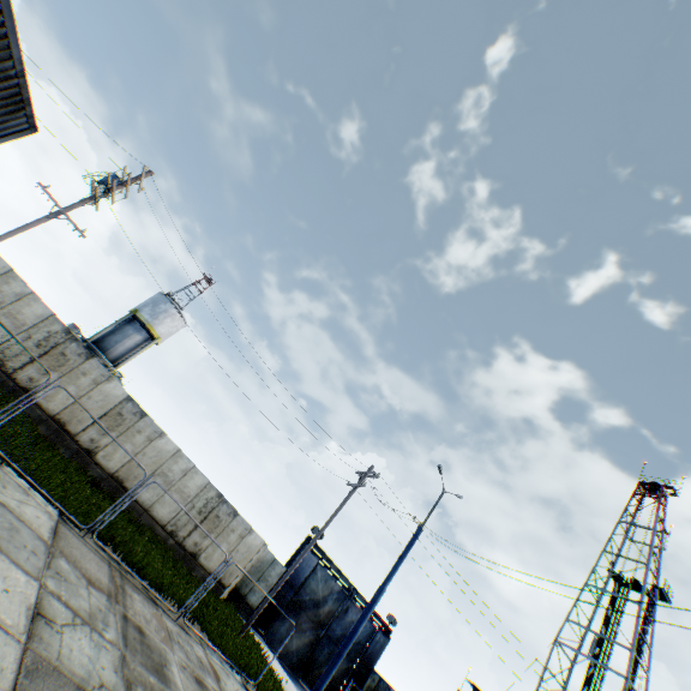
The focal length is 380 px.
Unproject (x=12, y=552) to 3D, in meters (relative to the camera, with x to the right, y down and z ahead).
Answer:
(-5.83, 3.61, 6.75)

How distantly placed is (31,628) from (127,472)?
14434mm

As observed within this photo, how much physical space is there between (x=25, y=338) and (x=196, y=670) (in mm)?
15108

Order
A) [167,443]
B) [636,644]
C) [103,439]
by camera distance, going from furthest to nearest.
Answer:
[636,644] > [167,443] > [103,439]

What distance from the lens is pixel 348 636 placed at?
13.8 metres

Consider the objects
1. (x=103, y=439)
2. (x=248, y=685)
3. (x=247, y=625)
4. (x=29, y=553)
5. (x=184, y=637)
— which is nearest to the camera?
(x=29, y=553)

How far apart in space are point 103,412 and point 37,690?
51.2 feet

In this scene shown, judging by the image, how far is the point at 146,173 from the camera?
16.1m

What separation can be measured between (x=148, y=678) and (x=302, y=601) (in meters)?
22.0

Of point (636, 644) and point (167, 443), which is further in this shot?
point (636, 644)

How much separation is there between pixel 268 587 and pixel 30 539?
20823mm

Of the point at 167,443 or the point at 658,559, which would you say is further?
the point at 658,559

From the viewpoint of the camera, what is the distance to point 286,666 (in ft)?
81.3

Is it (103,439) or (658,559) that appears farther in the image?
(658,559)

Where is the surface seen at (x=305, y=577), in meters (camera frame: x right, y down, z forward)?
(-2.78, 15.81, 26.39)

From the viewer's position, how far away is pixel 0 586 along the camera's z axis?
224 inches

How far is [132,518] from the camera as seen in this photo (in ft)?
55.3

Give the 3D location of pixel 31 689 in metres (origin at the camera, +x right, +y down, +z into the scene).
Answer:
(-3.73, 4.07, 4.60)

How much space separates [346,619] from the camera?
27874 mm

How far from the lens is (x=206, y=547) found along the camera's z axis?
66.0 feet

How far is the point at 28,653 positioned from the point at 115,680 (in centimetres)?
192

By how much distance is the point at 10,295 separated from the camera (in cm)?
1669

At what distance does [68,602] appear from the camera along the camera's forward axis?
701cm
